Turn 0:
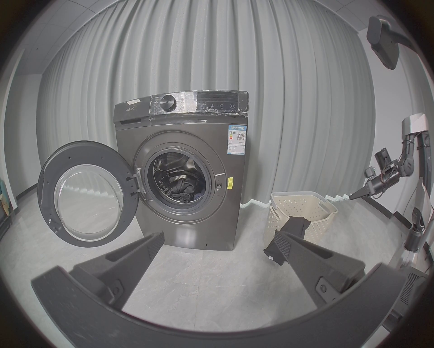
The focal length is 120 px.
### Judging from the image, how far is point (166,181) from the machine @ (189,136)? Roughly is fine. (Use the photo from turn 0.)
Around 38 cm

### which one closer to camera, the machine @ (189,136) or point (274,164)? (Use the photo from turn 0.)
The machine @ (189,136)

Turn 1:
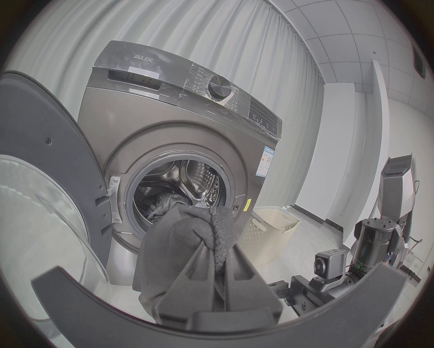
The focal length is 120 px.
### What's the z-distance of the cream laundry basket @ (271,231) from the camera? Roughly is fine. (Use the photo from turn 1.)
Around 59 cm

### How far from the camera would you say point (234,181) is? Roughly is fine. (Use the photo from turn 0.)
Around 49 cm

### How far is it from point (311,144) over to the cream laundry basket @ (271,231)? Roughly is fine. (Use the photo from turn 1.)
Around 200 cm

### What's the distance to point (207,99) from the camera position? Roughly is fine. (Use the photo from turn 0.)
Around 38 cm

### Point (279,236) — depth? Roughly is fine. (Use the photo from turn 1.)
Around 60 cm

